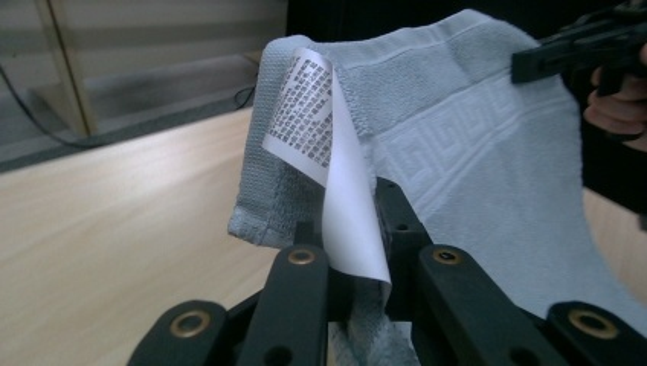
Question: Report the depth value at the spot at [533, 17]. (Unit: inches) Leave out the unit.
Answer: 34.7

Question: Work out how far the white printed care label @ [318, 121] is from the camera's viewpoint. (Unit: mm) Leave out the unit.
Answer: 115

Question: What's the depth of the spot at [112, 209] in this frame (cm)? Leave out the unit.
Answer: 31.2

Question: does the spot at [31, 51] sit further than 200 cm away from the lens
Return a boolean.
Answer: false

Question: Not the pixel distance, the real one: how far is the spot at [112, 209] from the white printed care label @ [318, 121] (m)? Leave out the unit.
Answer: 0.284

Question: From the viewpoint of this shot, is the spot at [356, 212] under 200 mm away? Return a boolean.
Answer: true

